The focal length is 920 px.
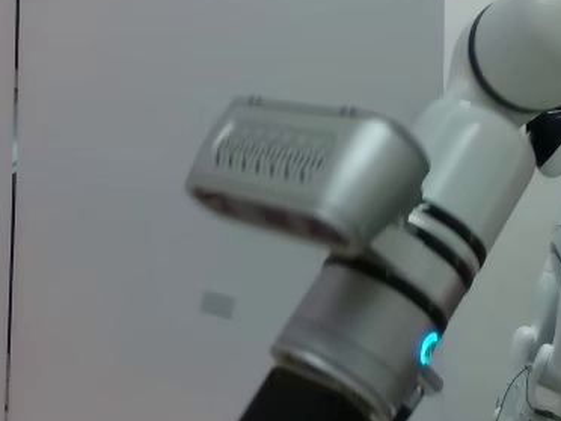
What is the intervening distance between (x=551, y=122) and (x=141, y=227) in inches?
58.14

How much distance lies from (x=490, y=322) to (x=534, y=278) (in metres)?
0.167

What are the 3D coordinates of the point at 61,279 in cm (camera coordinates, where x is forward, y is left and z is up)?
(86.3, 20.6, -6.5)

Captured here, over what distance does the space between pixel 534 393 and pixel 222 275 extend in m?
1.212

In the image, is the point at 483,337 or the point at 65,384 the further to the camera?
the point at 483,337

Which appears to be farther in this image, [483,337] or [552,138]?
[483,337]

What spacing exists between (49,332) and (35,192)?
0.133 metres

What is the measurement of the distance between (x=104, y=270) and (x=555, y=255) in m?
1.475

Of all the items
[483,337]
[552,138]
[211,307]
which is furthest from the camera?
[483,337]

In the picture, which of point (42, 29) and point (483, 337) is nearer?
point (42, 29)

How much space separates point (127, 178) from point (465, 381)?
6.052 feet

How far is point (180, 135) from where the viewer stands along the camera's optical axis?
0.851 metres

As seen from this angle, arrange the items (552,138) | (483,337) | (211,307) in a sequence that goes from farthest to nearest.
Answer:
(483,337) → (552,138) → (211,307)

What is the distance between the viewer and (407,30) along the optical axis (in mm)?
821

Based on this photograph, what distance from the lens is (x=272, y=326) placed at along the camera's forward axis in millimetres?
831

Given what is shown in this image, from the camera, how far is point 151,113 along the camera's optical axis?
85.6 cm

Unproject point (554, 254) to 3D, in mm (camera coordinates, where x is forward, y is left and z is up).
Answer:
(2115, -627, -100)

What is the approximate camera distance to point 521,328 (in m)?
2.253

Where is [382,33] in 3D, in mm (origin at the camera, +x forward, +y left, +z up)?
(825, -92, 159)

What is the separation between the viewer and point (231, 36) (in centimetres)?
84.7

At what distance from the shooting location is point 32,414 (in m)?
0.861

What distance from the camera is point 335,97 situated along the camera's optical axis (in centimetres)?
83.1

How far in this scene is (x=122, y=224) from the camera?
33.71 inches
